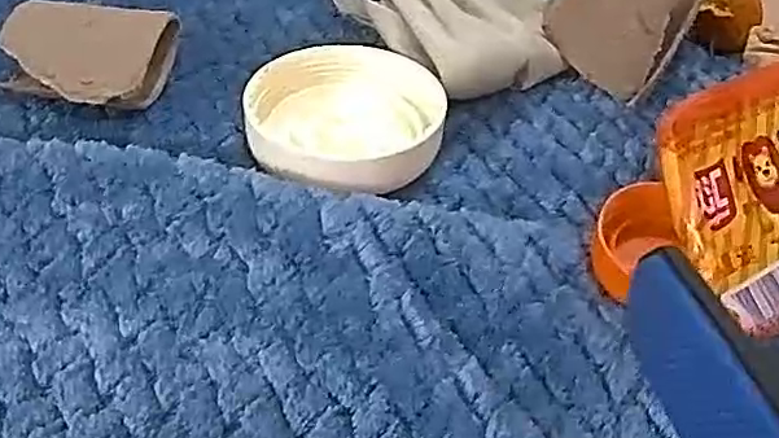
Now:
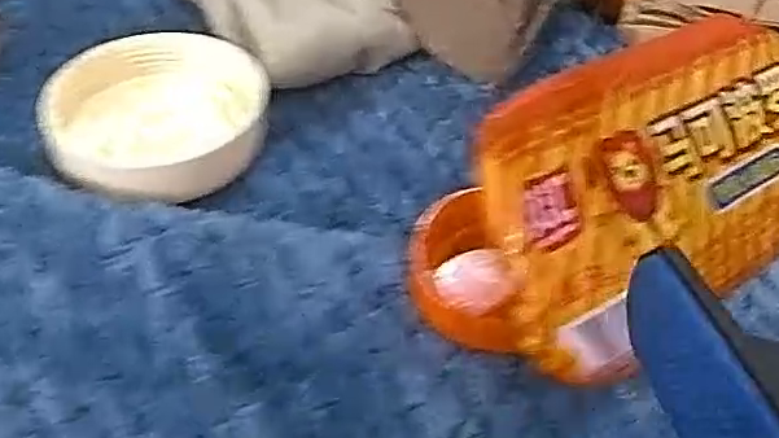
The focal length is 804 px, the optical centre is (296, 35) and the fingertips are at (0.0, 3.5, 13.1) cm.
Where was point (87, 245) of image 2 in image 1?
[309, 227]
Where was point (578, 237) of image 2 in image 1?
[732, 221]
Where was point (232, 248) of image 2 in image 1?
[435, 232]
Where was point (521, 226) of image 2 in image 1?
[695, 207]
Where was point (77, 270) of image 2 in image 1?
[297, 250]
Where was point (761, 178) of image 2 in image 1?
out of view
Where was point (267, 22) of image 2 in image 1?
[440, 40]
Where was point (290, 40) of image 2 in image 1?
[461, 56]
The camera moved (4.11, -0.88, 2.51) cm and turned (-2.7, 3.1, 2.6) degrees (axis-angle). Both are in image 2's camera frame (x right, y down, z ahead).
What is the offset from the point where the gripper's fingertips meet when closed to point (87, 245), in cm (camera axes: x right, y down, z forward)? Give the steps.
In image 1: (309, 227)
Lens distortion: small
With the camera's turn undone = (309, 227) rotated by (2.7, -3.1, -2.6) degrees = (273, 188)
Disparity in x = 273 - 87 = 186 px
Pixels from centre = 273 - 296 = -23 px
Depth = (focal length * move right - pixels from centre * move ahead) / disparity = (804 * 4.11 - (-23) * 2.51) / 186 = (3304.44 - (-57.73)) / 186 = 3362.17 / 186 = 18.1 cm
Right of the camera ≈ -4.9 cm
Down from the camera ≈ 5.0 cm
Offset = (right, down, depth) - fingertips = (-4.9, 5.0, 18.1) - (0.0, 3.5, 13.1) = (-4.9, 1.5, 5.0) cm
Between the fingers? no
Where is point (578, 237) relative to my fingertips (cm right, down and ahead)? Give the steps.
In image 1: (732, 221)
Lens distortion: too large to triangulate
Estimated depth ≈ 15.7 cm
Right of the camera ≈ 5.9 cm
Down from the camera ≈ 4.2 cm
Offset = (right, down, depth) - fingertips = (5.9, 4.2, 15.7) - (0.0, 3.5, 13.1) = (5.9, 0.7, 2.6) cm
Between the fingers? no
